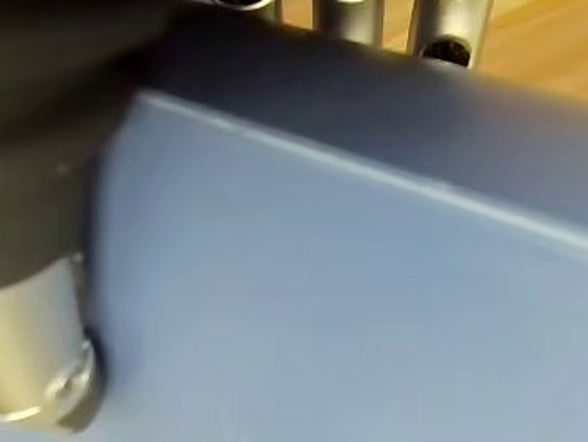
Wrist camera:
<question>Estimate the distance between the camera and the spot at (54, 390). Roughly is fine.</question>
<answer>approximately 75 millimeters</answer>
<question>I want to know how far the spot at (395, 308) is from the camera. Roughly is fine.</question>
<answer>approximately 64 millimeters</answer>
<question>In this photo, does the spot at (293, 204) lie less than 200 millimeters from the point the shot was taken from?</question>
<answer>yes</answer>
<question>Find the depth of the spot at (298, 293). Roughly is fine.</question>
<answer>approximately 67 millimeters</answer>
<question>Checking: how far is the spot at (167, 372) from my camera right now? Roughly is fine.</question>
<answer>approximately 81 millimeters</answer>
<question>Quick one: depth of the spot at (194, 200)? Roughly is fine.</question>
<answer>approximately 66 millimeters</answer>
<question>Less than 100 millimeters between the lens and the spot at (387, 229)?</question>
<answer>yes</answer>
